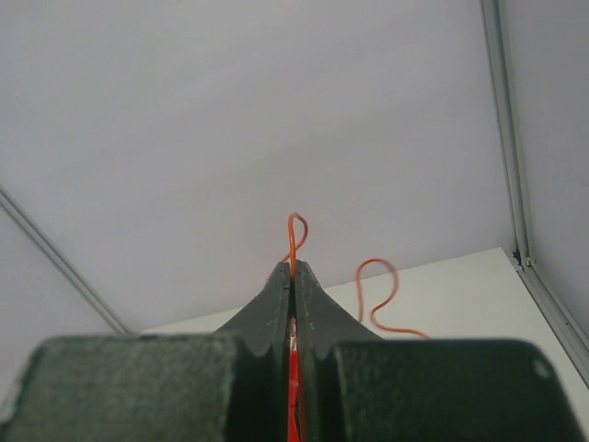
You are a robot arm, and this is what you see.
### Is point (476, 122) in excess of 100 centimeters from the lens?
Nope.

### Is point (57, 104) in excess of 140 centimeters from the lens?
Nope.

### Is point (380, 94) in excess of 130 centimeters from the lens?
Nope.

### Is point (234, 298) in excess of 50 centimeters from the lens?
Yep.

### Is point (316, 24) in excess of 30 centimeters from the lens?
Yep.

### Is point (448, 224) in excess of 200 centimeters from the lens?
Nope.

